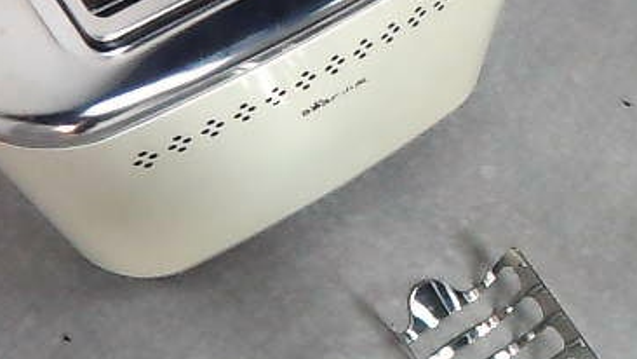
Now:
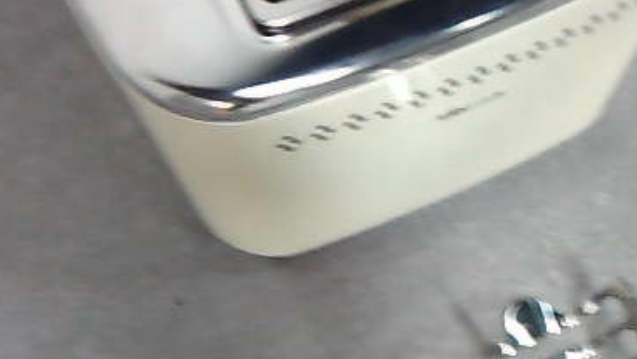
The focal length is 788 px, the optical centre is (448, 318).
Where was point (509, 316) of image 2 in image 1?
[413, 300]
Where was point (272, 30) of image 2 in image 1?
[108, 44]
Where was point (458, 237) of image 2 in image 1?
[350, 229]
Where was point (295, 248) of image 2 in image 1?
[181, 265]
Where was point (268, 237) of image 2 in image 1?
[151, 258]
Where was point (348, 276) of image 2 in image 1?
[243, 284]
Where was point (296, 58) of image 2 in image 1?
[138, 69]
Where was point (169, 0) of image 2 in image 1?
out of view
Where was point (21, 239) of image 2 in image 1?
out of view
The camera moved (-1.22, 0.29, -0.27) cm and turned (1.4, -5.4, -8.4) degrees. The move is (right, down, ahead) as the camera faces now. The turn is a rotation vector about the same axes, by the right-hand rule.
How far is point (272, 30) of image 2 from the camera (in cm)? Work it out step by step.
Match in image 1: (108, 44)
Lens distortion: small
Corrected for the turn = (108, 44) rotated by (-1.4, 5.4, 8.4) degrees = (235, 34)
Parallax in x = 235 − 272 = -37 px
Pixels from centre = 235 − 448 = -213 px
Depth = (focal length × move right − pixels from centre × move ahead) ÷ parallax = (788 × (-1.22) − (-213) × (-0.27)) ÷ (-37) = (-961.36 − 57.51) ÷ (-37) = -1018.87 ÷ (-37) = 27.5 cm
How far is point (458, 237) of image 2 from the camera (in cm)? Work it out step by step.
Match in image 1: (350, 229)
Lens distortion: small
Corrected for the turn = (350, 229) rotated by (-1.4, 5.4, 8.4) degrees = (437, 241)
Parallax in x = 437 − 458 = -21 px
Pixels from centre = 437 − 448 = -11 px
Depth = (focal length × move right − pixels from centre × move ahead) ÷ parallax = (788 × (-1.22) − (-11) × (-0.27)) ÷ (-21) = (-961.36 − 2.97) ÷ (-21) = -964.33 ÷ (-21) = 45.9 cm
